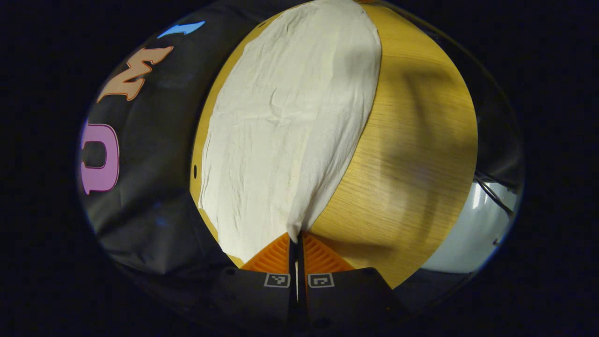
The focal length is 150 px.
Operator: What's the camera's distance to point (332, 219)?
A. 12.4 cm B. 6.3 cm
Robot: A
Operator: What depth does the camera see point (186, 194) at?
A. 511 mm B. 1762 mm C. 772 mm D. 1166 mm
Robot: A
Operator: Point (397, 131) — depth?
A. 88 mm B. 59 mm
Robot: A
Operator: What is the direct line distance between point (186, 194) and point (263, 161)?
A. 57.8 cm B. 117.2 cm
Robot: A
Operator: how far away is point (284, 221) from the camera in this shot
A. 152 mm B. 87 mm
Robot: A
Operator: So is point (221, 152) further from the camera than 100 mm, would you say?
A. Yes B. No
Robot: A
